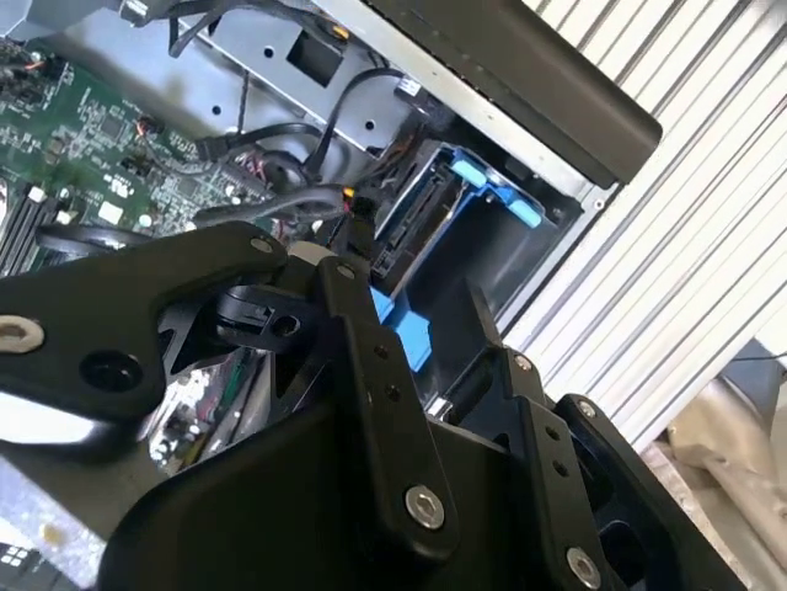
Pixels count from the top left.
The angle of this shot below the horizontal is 68 degrees.
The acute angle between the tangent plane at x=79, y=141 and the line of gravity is 87 degrees.
